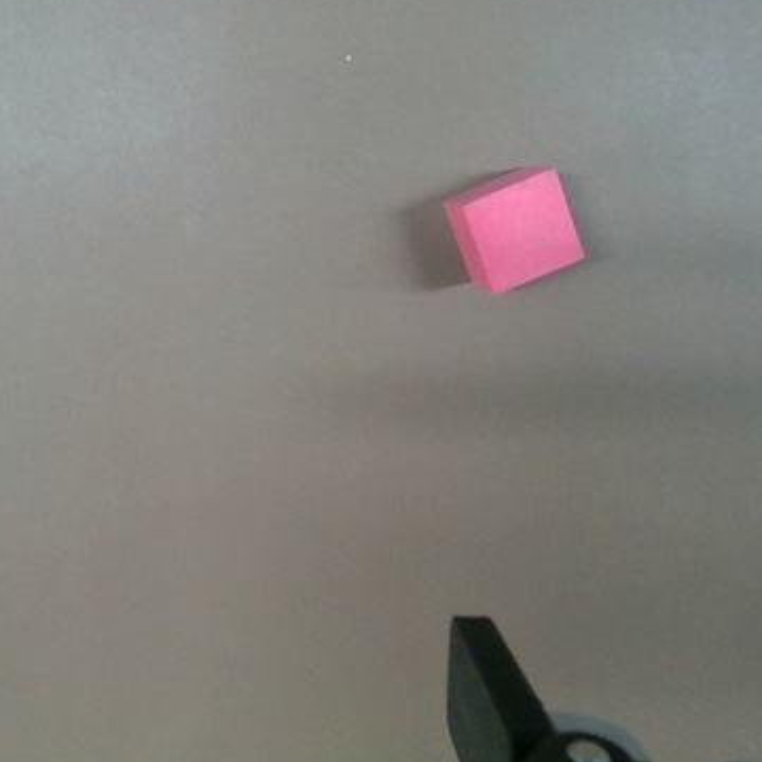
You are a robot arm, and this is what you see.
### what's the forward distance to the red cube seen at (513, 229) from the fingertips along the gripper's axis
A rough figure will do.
About 34 centimetres.

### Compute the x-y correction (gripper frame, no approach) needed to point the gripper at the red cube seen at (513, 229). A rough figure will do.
Move the gripper 16 centimetres to the right and 11 centimetres up.

